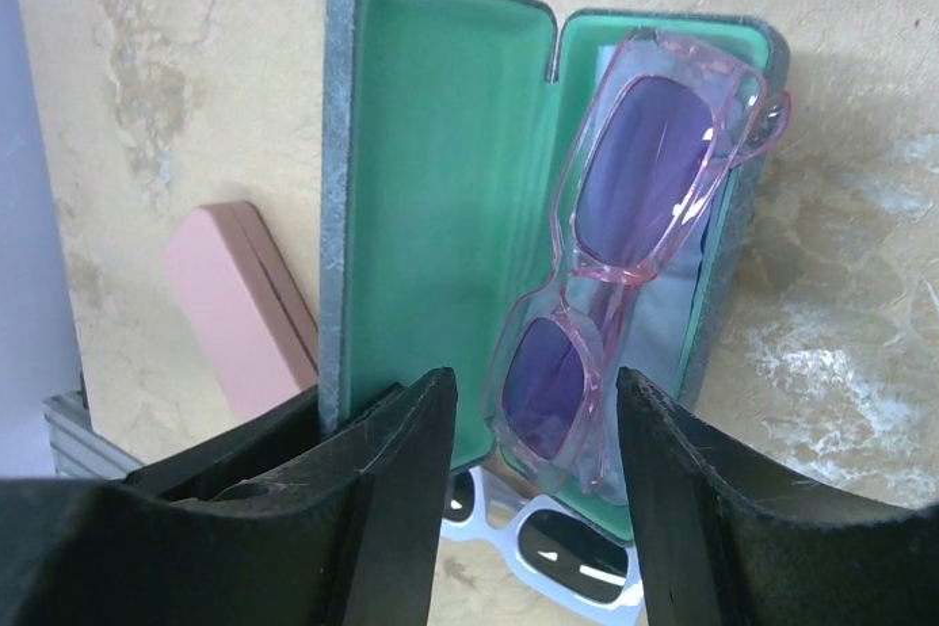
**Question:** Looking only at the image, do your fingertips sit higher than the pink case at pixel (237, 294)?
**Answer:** No.

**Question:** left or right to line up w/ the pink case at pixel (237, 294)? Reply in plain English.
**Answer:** Left, no doubt.

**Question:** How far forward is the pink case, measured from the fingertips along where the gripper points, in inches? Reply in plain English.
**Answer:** About 5.5 in.

